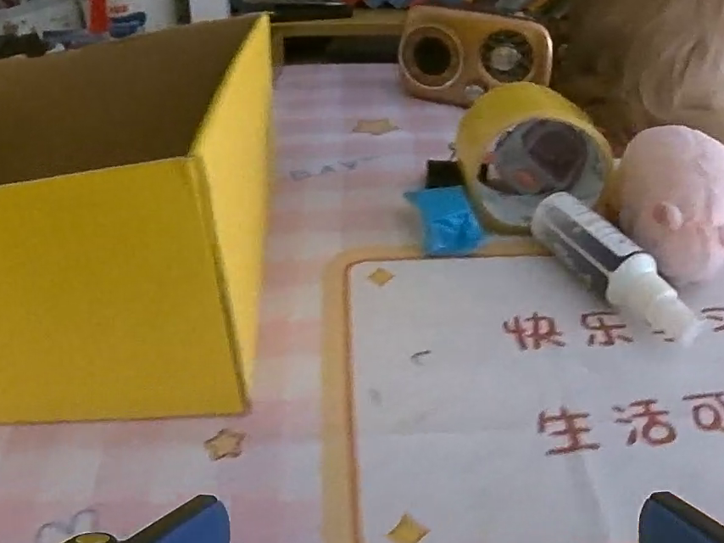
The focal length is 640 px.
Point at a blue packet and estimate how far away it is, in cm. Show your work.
Location: (448, 224)
Endpoints: (421, 228), (473, 212)
Apparent span = √((473 − 421)² + (228 − 212)²) = 54 px
Actual span ≈ 3.1 cm
Depth = focal length × actual span ÷ apparent span = 640 × 3.1 ÷ 54 = 36.7 cm
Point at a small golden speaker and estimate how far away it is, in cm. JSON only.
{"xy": [477, 54], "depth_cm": 49.3}
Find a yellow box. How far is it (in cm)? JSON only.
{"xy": [19, 271], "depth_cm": 19.3}
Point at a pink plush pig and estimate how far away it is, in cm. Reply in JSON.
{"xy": [685, 203], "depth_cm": 31.1}
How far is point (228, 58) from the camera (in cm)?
34.6
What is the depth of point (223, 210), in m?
0.225
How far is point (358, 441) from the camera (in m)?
0.255
